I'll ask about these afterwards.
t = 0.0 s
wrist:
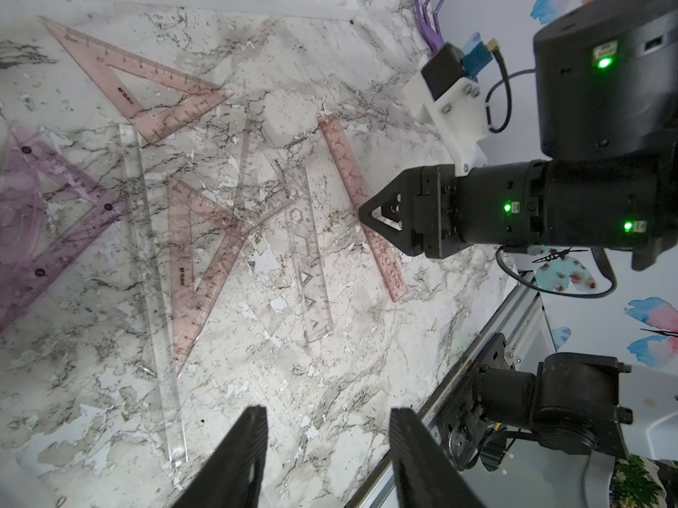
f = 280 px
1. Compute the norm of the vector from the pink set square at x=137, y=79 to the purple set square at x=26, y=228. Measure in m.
0.121 metres
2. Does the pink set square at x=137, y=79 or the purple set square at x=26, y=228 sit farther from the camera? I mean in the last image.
the pink set square
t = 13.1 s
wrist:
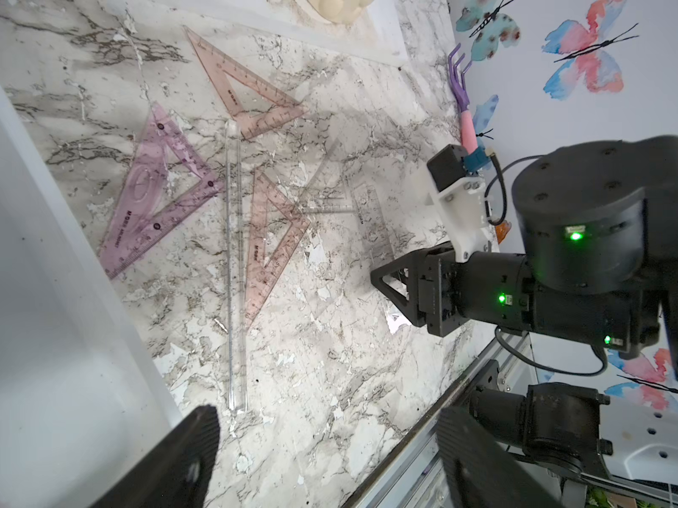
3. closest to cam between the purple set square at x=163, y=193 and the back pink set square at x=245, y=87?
the purple set square
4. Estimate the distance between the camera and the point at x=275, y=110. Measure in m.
0.270 metres
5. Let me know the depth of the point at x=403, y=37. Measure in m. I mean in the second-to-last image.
0.442 metres
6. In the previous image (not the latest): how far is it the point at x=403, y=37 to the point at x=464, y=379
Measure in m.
0.472 metres
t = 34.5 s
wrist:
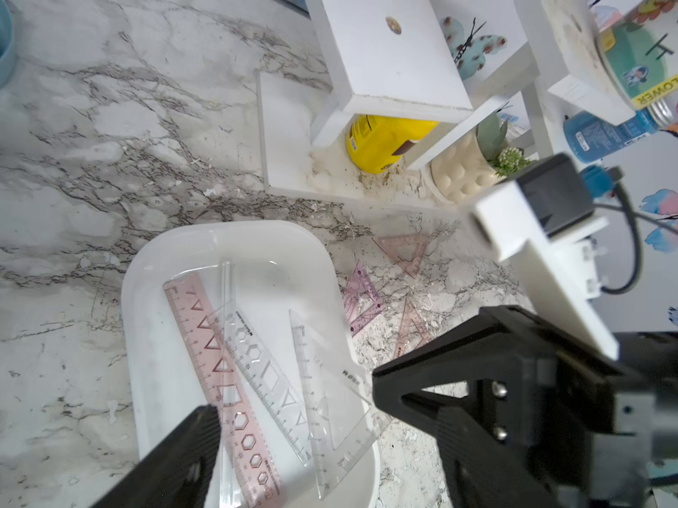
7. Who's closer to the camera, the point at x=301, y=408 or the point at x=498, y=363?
the point at x=498, y=363
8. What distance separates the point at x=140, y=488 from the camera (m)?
0.058 metres
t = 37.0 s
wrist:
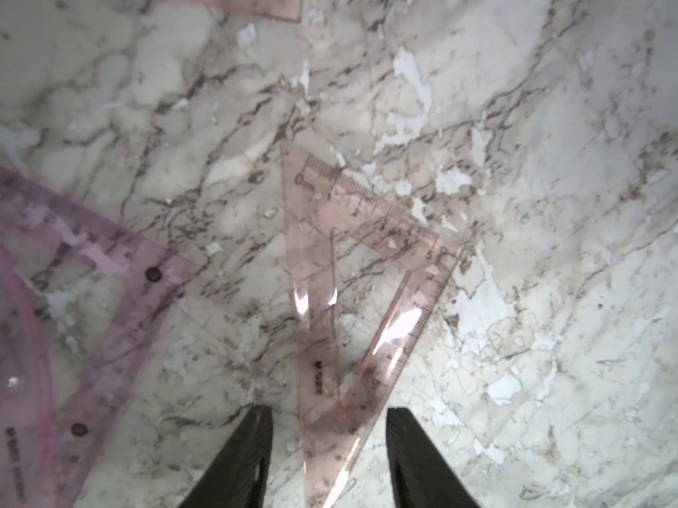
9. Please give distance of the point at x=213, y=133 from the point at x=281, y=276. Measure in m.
0.045 metres
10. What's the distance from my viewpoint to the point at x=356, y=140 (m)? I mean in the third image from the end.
0.345 metres
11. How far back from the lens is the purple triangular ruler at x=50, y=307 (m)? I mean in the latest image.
0.078 metres
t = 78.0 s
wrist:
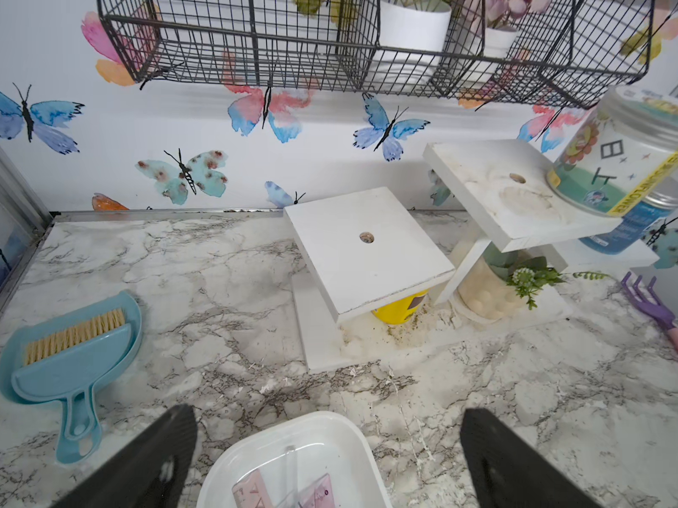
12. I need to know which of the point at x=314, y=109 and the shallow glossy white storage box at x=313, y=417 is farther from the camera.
the point at x=314, y=109
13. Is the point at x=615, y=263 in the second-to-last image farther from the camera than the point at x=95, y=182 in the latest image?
no
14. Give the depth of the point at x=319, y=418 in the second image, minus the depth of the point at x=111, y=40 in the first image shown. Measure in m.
0.059 metres
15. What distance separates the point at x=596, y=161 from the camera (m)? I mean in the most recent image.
0.280 metres
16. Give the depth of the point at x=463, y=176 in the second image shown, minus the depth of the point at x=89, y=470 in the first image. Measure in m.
0.078 metres
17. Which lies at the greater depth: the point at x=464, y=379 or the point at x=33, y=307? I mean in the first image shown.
the point at x=464, y=379
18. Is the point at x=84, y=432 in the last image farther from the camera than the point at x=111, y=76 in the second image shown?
yes
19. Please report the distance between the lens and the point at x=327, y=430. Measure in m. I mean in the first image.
0.252 metres
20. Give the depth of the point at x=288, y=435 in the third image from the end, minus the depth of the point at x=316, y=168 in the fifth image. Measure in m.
-0.273 metres
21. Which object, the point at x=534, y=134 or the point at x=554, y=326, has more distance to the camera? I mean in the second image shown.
the point at x=534, y=134
